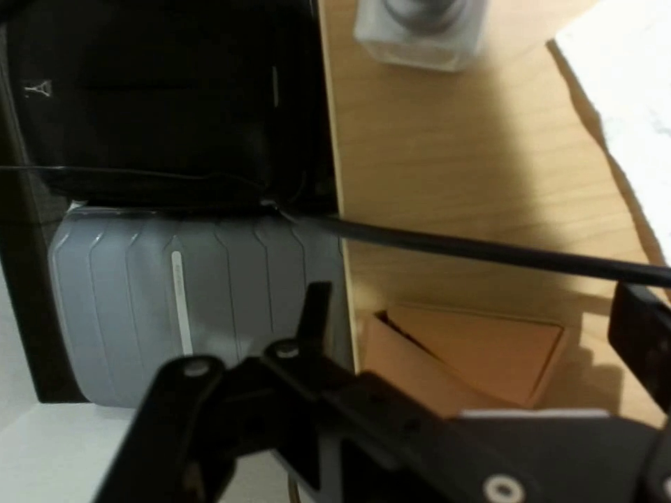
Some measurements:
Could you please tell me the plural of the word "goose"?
Geese
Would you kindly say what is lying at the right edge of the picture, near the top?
It is a white, papery-looking sheet with an uneven edge.
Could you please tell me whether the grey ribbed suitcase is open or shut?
The grey ribbed suitcase is shut.
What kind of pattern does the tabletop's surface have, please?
A light wood grain
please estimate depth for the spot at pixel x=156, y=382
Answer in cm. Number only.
10.7
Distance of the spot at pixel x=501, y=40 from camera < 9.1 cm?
no
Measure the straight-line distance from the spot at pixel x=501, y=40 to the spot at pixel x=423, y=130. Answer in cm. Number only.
3.8
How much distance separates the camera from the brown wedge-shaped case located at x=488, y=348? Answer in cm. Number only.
16.4
